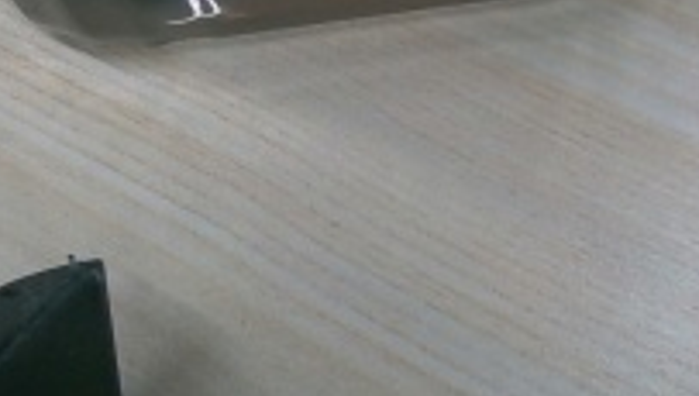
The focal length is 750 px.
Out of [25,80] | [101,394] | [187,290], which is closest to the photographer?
[101,394]

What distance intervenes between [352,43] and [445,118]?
2.2cm

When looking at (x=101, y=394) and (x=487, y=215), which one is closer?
(x=101, y=394)

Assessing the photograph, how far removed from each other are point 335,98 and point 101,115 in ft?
0.123

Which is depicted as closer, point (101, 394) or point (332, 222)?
point (101, 394)

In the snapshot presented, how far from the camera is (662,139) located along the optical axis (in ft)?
0.374

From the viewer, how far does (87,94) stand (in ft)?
0.415

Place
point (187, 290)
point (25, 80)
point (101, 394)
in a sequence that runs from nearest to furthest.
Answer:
point (101, 394), point (187, 290), point (25, 80)

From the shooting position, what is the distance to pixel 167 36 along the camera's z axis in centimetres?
13.0

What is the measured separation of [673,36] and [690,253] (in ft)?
0.135

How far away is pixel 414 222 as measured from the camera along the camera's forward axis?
4.33 inches

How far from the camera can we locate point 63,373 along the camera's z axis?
75 millimetres

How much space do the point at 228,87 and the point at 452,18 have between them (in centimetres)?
4.0

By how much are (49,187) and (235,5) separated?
0.043 m

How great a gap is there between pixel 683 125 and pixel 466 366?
0.053m

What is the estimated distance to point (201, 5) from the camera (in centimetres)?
13.2

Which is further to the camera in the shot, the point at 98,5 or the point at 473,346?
the point at 98,5

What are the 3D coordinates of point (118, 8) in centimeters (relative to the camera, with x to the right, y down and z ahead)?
(-3.8, -3.1, 12.9)

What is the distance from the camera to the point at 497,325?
10.1 cm

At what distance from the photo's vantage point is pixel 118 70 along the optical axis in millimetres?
129

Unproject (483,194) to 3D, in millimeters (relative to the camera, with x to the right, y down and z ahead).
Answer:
(20, 0, 111)

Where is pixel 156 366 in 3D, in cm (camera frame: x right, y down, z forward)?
(-2.6, 2.3, 10.2)

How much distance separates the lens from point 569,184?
4.37 inches
